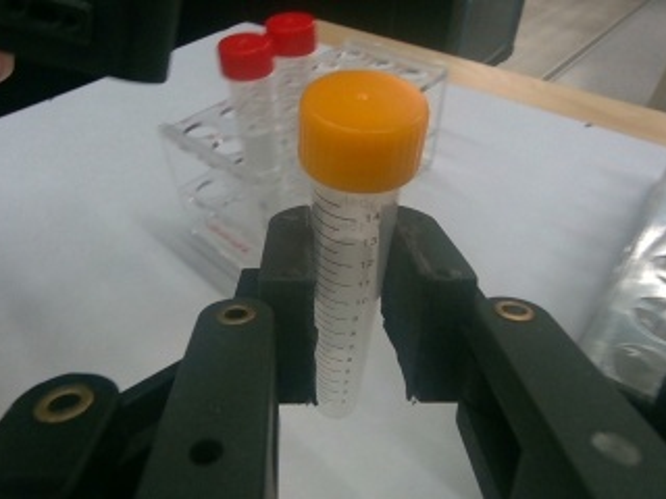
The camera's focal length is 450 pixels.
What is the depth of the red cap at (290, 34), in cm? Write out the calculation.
Real size ≈ 1.8 cm
Edges: (269, 34), (315, 34)
Size in pixels = 315 - 269 = 46 px
Depth = focal length * real size / size in pixels = 450 * 1.8 / 46 = 17.6 cm
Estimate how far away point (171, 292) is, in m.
0.25
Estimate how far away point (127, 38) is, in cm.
10.8
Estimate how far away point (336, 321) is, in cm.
10.1
